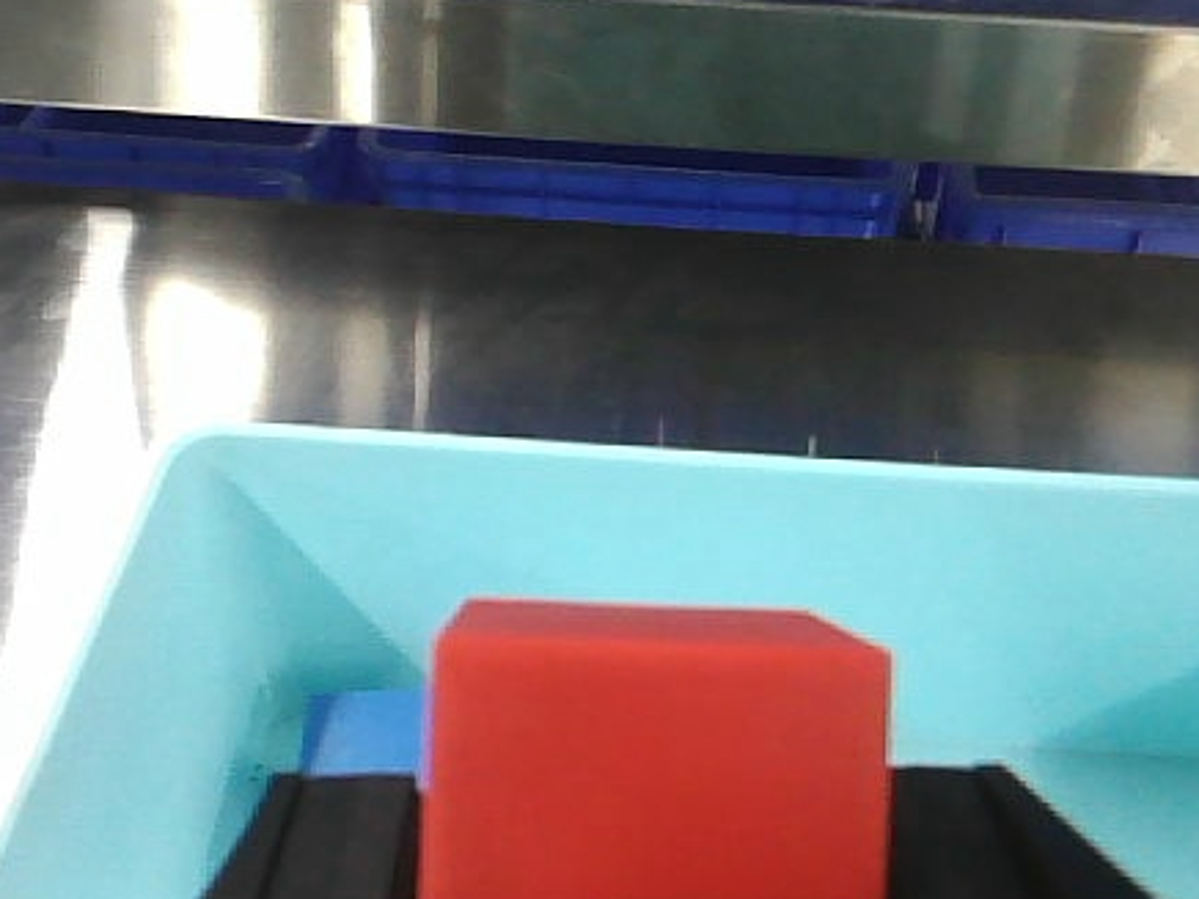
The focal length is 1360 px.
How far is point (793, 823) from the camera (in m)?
0.10
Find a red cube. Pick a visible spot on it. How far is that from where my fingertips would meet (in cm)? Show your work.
Where the fingertips would meet: pixel (635, 831), depth ≈ 12.0 cm
Red cube: pixel (653, 848), depth ≈ 10.0 cm
Ahead = object depth − fingertip depth = 10.0 − 12.0 = -2.0 cm
Right of the fingertips ≈ 0.1 cm
Down from the fingertips ≈ -0.4 cm
Distance = √(ahead² + right² + down²) = √((-2.0)² + 0.1² + (-0.4)²) = 2.0 cm
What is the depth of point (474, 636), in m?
0.10
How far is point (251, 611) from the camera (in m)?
0.35
